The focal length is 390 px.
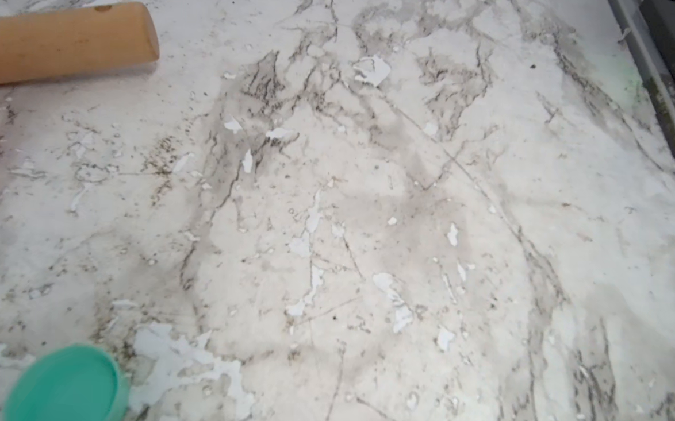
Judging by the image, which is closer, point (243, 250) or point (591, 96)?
point (243, 250)

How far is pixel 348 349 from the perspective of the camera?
0.389 feet

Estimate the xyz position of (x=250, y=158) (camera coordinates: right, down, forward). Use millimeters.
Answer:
(-36, -20, 163)

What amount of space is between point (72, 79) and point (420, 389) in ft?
0.626

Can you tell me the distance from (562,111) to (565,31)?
0.289 ft

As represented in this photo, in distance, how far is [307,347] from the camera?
117 millimetres

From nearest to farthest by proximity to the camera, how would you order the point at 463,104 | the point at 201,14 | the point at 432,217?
1. the point at 432,217
2. the point at 463,104
3. the point at 201,14

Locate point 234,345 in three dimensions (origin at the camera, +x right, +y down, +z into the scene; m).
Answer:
(-0.031, 0.039, 0.115)

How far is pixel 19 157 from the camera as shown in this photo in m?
0.149

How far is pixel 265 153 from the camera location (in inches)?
6.54

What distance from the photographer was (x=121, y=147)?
0.158m

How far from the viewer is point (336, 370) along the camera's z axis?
0.374 feet

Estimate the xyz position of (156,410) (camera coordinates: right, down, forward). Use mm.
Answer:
(-49, 51, 102)

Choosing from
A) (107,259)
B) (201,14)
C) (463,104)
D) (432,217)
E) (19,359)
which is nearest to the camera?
(19,359)

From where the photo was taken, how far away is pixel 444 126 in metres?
0.191

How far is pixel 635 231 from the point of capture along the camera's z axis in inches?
6.48

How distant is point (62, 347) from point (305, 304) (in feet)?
0.235

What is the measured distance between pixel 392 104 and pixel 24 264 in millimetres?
162

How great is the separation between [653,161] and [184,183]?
8.71 inches

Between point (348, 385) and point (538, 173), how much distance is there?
12.8 centimetres

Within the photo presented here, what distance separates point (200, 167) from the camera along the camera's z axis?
157 millimetres

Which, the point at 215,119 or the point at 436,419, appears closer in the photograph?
the point at 436,419

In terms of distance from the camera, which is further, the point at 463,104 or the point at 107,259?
the point at 463,104
